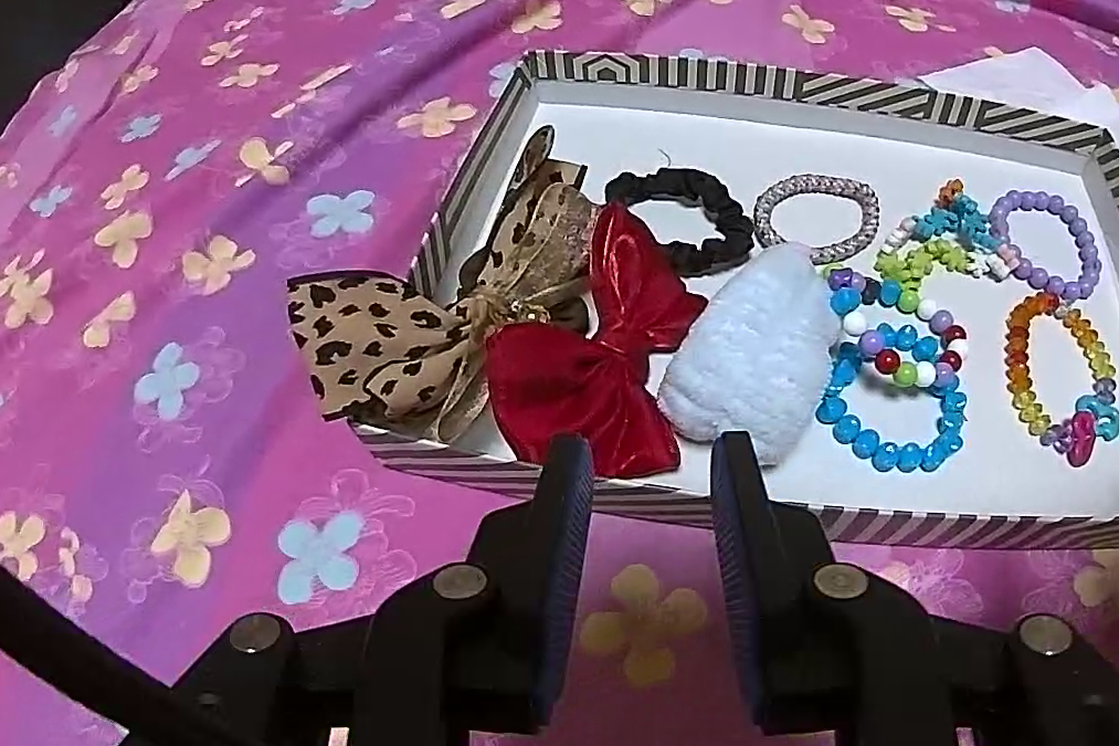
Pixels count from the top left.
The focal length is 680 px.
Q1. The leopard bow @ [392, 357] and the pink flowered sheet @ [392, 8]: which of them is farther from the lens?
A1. the pink flowered sheet

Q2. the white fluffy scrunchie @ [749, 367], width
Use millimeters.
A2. 46mm

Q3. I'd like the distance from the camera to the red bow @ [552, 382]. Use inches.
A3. 8.9in

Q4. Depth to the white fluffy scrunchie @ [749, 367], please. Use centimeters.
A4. 21.5cm

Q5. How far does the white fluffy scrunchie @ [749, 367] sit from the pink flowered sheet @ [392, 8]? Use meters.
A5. 0.424m

